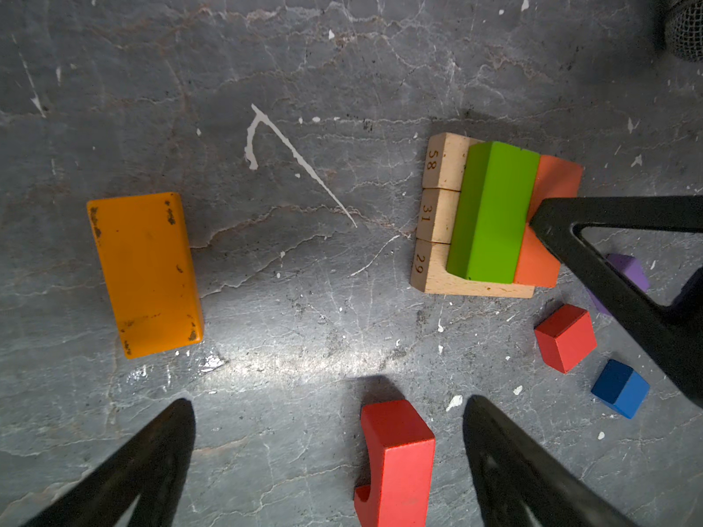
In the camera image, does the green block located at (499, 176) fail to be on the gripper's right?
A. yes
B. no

B

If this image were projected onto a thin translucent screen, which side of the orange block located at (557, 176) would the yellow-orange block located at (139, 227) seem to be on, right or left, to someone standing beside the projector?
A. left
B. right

A

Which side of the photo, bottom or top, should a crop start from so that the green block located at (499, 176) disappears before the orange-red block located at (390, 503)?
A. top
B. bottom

A

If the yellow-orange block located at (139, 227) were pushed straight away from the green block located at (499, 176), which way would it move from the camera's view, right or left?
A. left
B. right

A

